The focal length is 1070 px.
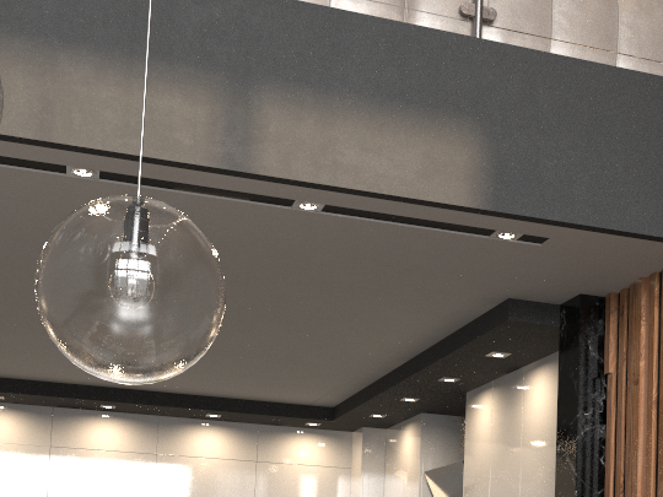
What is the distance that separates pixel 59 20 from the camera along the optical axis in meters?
3.58

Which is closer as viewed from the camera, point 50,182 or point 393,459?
point 50,182

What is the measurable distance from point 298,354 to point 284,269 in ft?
5.39

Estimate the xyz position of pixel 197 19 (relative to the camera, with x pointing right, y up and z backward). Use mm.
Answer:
(-415, 698, -3689)

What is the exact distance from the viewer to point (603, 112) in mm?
3972

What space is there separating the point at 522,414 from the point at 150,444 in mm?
3355

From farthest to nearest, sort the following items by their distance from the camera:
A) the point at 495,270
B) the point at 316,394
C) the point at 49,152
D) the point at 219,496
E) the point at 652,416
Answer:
the point at 219,496 > the point at 316,394 > the point at 495,270 > the point at 652,416 > the point at 49,152

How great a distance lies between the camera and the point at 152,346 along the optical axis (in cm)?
134

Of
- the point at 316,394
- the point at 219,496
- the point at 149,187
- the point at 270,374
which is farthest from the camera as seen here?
the point at 219,496

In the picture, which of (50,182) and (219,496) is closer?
(50,182)

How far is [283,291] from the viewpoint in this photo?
16.1 ft

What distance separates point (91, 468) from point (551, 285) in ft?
14.4

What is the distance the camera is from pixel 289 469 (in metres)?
8.09

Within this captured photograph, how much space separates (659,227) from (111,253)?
2952 millimetres

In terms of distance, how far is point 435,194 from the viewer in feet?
12.2

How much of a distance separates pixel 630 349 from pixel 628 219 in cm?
73

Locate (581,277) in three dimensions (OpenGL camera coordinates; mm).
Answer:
(1020, -112, -4425)

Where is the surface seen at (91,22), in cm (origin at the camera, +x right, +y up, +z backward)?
(-72, 66, -360)

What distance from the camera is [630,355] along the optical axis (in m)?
4.37

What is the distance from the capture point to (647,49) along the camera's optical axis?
4.19m

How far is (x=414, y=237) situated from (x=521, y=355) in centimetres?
157

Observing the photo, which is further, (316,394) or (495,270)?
(316,394)

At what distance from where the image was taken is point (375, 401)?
273 inches
